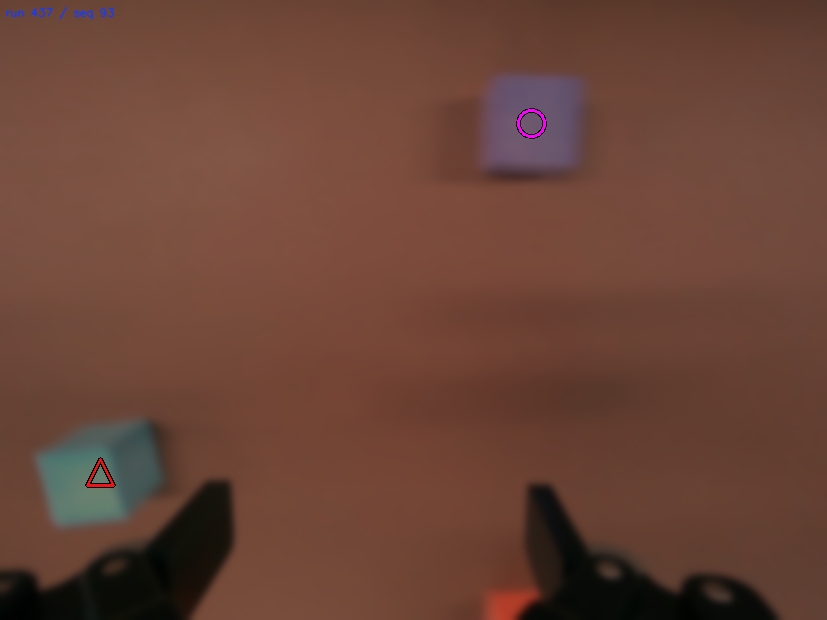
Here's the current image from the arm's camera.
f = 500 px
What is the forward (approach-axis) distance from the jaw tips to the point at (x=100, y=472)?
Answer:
approx. 217 millimeters
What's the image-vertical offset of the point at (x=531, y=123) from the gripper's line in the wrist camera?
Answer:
up 169 millimeters
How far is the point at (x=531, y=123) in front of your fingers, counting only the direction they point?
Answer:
approx. 205 millimeters
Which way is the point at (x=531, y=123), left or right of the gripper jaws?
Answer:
right
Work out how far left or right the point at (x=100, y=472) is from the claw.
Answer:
left 235 millimeters
